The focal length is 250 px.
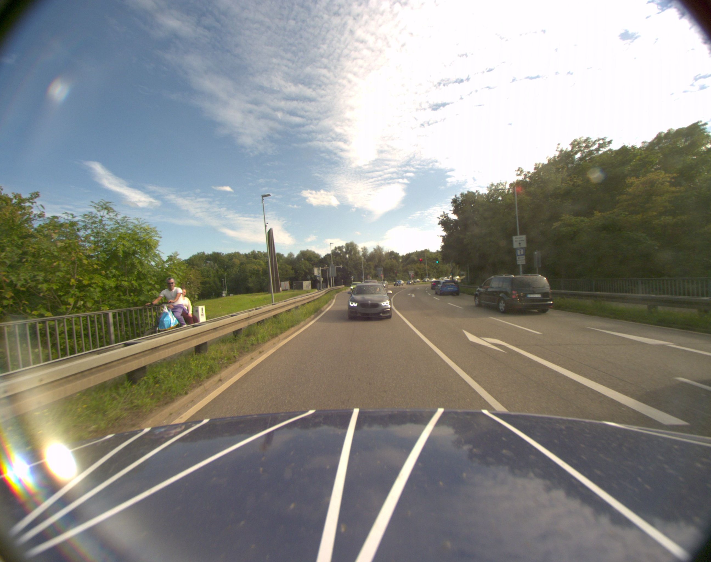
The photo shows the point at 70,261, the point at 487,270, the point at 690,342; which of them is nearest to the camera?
the point at 690,342

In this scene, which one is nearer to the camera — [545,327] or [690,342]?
[690,342]

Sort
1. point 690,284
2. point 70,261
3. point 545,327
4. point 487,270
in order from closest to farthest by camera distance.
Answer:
point 70,261, point 545,327, point 690,284, point 487,270

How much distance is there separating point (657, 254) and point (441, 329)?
13.9 metres

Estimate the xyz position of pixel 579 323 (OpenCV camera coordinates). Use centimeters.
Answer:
(749, 134, 839)

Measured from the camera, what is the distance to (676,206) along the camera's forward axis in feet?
41.9

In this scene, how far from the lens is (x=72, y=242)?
6.38 meters

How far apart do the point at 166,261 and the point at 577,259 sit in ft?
85.7

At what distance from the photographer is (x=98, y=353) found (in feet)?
18.7

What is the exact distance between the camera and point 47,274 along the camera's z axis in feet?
19.9

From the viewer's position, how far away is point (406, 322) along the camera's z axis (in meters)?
9.80

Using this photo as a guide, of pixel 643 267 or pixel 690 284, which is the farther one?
pixel 643 267

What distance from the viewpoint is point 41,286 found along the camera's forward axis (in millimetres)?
5751

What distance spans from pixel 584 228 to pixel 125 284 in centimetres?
2027

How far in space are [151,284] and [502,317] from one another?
39.7 feet

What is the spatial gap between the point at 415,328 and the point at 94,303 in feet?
28.0

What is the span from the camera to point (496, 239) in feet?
77.5

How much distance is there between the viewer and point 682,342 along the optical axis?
5844mm

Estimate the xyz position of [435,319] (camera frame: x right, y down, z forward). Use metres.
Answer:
(3.23, 1.46, 10.23)

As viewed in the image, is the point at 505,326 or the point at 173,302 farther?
the point at 505,326

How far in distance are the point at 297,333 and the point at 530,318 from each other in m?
8.76

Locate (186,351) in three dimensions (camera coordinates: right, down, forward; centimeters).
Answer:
(-269, 107, 394)

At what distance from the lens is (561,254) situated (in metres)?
21.7
